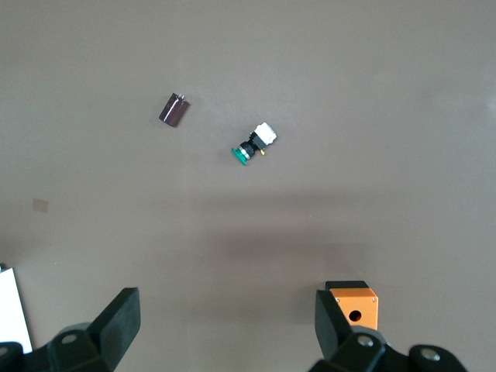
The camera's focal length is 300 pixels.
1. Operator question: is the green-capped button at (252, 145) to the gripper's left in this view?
No
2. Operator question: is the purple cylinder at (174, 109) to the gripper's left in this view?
Yes
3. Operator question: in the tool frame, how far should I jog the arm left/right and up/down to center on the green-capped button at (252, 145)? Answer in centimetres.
right 1.8; up 9.0
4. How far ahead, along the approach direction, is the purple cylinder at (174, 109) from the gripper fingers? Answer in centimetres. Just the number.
37.0
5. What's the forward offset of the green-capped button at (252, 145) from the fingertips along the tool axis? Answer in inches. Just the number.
14.5
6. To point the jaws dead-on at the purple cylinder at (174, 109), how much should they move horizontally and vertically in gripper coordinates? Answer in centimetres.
left 11.4; up 15.1
